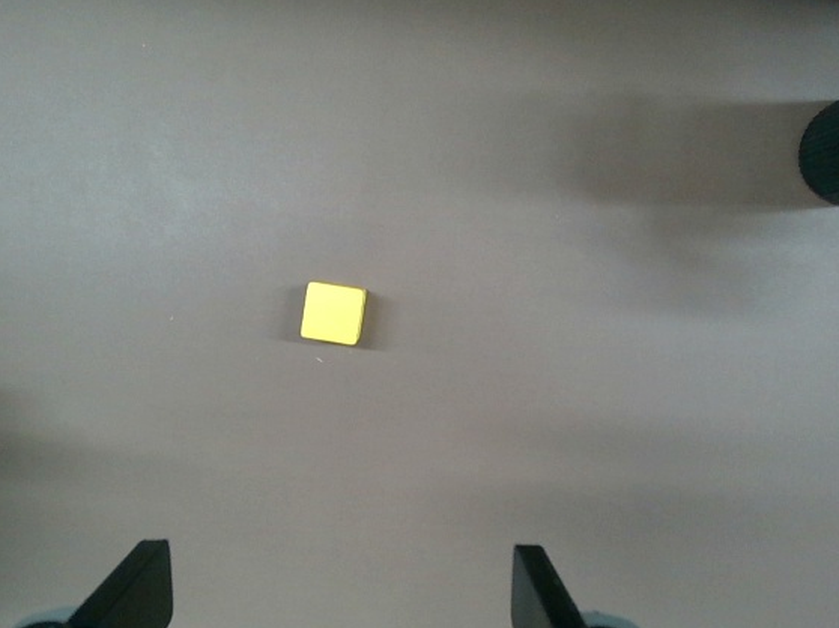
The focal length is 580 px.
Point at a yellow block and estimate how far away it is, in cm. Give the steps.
Position in the image: (333, 314)
Edge pixels: (303, 308), (363, 318)
Span in the image = sqrt((363 - 303)^2 + (318 - 308)^2) = 61 px
Actual span: about 5.3 cm
Distance = focal length * actual span / span in the image = 580 * 5.3 / 61 = 50.4 cm
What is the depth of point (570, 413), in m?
0.568
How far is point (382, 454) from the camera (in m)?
0.577
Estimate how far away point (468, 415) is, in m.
0.571
